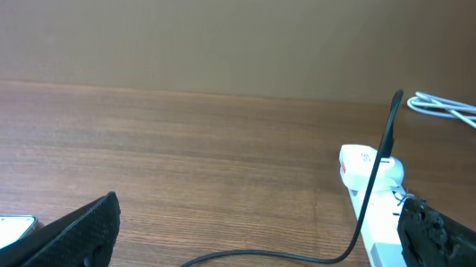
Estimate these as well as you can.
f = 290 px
How far does the TCP still need to travel forward to reach the level of the phone?
13 cm.
Sideways distance, fingertips to the phone?
26 cm to the left.
